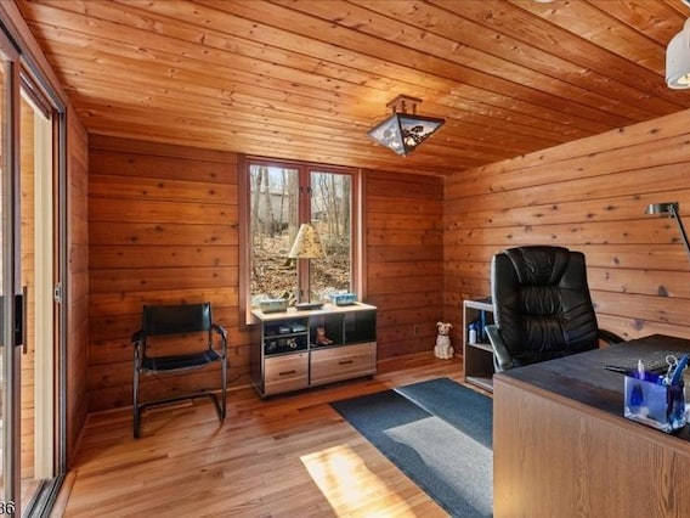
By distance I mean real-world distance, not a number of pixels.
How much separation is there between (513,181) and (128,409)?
3828 mm

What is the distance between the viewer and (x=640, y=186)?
8.73 ft

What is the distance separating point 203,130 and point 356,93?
1238 mm

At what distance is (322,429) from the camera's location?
8.28 ft

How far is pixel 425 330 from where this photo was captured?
4.28 meters

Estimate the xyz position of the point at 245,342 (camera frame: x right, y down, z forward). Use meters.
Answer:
(-0.89, 0.74, 3.33)

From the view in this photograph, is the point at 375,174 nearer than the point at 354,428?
No

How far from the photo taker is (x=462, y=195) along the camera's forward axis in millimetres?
4132

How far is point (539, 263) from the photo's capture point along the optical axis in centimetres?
231

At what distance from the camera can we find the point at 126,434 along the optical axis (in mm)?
2452

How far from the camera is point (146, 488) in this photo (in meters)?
1.92

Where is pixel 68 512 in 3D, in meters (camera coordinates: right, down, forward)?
(-1.30, 1.19, 1.74)

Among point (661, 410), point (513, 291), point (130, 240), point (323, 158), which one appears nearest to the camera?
point (661, 410)

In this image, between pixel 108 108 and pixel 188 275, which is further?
pixel 188 275

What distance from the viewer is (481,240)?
3.90m

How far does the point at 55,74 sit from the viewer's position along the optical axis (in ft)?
5.89

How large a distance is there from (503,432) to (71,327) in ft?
7.56

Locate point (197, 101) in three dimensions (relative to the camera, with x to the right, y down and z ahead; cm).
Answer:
(-86, -92, 216)

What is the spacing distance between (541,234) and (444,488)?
2327mm

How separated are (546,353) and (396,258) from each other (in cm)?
206

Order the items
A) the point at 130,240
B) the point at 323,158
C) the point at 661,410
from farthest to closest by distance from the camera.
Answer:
the point at 323,158
the point at 130,240
the point at 661,410

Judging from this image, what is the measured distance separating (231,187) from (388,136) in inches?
62.9

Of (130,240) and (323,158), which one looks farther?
(323,158)
